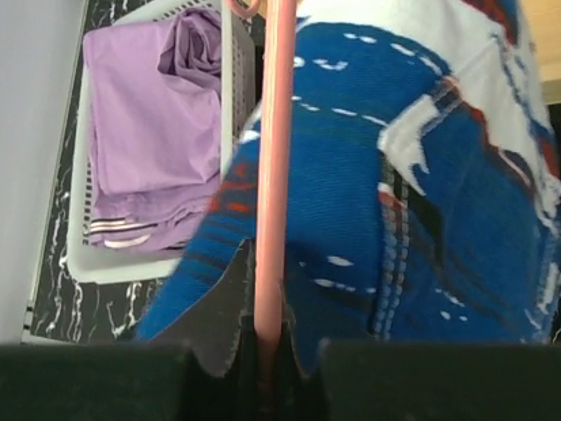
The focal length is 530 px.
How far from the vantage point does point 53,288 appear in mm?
850

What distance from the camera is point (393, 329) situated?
14.9cm

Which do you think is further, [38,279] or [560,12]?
[38,279]

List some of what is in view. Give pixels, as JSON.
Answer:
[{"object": "thin pink wire hanger", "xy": [276, 120]}]

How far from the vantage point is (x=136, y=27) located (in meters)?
0.666

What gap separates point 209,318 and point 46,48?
1045mm

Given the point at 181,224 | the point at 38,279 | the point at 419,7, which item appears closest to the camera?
the point at 419,7

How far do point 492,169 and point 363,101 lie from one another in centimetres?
6.0

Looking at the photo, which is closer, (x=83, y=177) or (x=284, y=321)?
(x=284, y=321)

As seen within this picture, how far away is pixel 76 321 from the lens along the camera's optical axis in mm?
801

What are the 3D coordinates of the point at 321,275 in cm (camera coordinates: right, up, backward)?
(1.1, -1.7, -14.2)

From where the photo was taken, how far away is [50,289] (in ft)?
2.802

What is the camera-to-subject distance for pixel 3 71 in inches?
36.09

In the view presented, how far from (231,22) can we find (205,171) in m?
0.173

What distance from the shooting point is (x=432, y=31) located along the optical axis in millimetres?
167

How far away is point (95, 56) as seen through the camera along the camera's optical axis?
0.692m

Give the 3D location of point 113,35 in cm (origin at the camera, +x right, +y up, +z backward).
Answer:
(-21.9, 22.9, -68.0)

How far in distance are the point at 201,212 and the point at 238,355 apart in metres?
0.554
